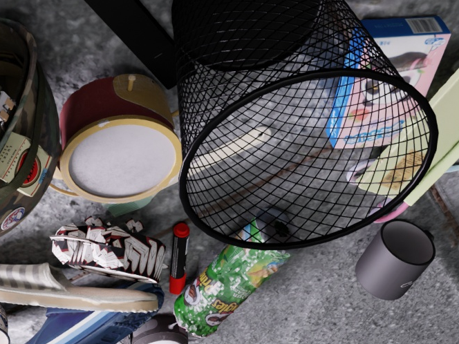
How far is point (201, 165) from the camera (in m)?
0.731
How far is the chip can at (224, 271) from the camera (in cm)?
85.9
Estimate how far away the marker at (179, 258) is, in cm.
85.9
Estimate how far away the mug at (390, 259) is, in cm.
89.0
